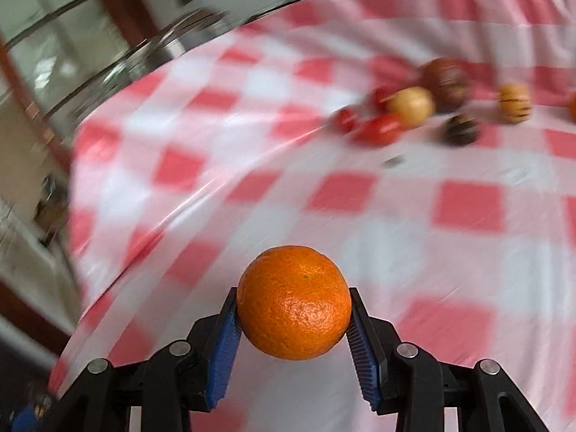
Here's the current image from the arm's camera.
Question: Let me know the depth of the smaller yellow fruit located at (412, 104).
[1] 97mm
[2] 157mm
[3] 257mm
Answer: [3]

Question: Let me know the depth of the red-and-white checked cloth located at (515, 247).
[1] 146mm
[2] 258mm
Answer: [1]

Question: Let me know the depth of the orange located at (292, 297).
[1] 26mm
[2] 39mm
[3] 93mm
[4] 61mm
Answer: [3]

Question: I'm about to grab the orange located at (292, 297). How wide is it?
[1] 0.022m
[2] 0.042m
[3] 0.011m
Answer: [2]

